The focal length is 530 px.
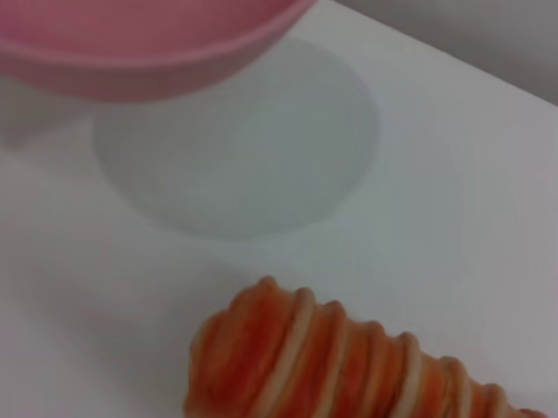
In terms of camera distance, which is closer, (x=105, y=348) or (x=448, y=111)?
(x=105, y=348)

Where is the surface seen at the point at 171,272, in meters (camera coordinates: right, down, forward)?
(-0.049, 0.027, 0.228)

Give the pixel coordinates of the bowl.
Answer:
(132, 52)

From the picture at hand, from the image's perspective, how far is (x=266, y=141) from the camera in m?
0.28

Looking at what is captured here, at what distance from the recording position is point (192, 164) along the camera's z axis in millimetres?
264

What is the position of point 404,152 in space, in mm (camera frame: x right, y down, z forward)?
(65, -32, 290)

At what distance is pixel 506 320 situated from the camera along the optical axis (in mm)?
238

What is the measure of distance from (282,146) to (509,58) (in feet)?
0.59

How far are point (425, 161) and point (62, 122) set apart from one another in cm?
19.0

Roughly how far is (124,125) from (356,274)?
139 mm

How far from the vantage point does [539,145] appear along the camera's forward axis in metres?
0.31

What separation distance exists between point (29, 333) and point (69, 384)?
1.04 inches

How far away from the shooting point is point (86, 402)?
0.640ft

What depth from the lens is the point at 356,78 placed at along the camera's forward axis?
320 mm

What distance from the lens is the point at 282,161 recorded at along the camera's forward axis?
0.27 m

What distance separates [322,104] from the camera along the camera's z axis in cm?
30.2

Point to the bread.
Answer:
(331, 367)

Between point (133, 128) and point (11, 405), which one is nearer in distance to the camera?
point (11, 405)

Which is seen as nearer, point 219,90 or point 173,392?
point 173,392
